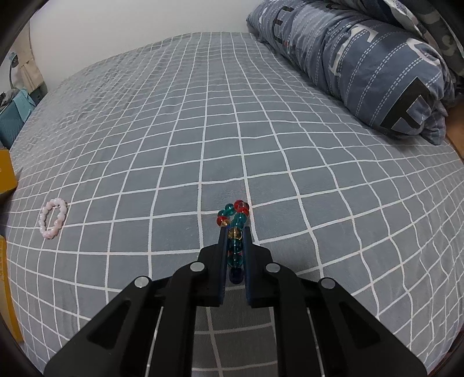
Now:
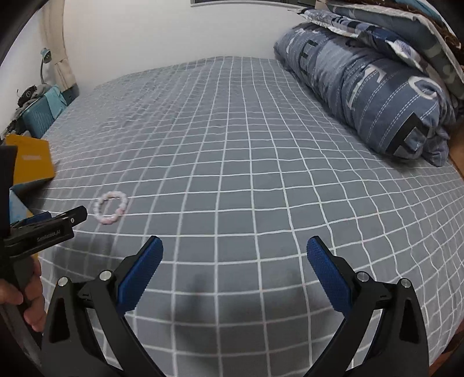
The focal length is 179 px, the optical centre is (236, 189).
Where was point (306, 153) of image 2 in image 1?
[279, 127]
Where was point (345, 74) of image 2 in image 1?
[327, 35]
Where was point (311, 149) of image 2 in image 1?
[286, 122]
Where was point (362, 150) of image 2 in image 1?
[352, 124]
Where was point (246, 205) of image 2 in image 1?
[190, 207]
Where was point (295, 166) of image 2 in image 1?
[263, 146]
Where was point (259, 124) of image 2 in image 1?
[222, 97]
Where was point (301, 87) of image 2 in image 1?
[276, 57]
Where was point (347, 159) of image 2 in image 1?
[335, 134]
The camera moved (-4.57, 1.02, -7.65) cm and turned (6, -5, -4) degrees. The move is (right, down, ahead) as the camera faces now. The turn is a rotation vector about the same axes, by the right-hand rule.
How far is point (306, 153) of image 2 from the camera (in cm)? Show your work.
Same point in image 1: (279, 127)
Lens distortion: small
With the camera's turn undone = (279, 127) rotated by (-6, 5, 4) degrees = (298, 150)
Disparity in x = 298 − 306 = -8 px, too small to triangulate
Depth ≈ 33.0 cm
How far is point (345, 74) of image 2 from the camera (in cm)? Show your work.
Same point in image 1: (327, 35)
Lens distortion: too large to triangulate
Depth ≈ 32.8 cm
